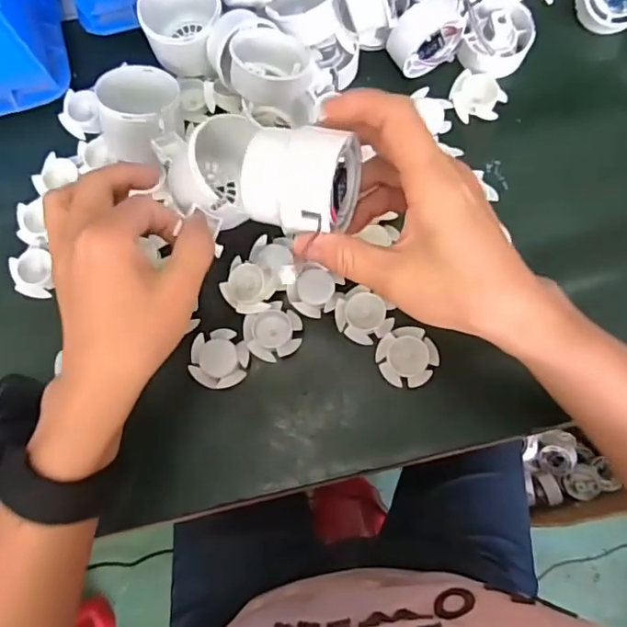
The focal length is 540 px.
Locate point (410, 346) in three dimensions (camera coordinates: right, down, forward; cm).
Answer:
(6.6, 2.2, 36.9)

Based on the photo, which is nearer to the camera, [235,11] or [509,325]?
[509,325]

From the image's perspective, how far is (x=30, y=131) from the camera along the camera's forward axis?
0.430 m

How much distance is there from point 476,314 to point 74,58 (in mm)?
380

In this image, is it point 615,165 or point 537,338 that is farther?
point 615,165

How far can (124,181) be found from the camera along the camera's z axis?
31.7 cm

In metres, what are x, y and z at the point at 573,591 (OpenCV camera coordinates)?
(0.500, 0.535, 1.038)

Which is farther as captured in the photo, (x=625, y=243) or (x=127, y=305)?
(x=625, y=243)

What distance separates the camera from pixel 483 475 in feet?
1.812

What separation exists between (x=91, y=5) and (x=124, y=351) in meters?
0.307

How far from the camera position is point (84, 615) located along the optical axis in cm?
96.8

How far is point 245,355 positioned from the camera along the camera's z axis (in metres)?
0.378

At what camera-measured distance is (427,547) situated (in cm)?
55.7

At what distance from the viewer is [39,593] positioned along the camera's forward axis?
0.884ft

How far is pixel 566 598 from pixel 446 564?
2.208ft

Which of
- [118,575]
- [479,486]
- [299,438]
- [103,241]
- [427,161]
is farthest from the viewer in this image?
[118,575]

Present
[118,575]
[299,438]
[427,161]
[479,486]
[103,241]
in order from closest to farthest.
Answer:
[427,161] < [103,241] < [299,438] < [479,486] < [118,575]

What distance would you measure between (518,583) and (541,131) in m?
0.424

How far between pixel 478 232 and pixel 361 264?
5.6cm

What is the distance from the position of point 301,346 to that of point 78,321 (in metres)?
0.159

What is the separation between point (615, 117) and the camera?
410 mm

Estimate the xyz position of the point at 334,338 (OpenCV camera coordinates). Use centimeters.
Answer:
(1.5, 1.8, 38.3)

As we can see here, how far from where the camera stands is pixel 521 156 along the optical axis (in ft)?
1.343
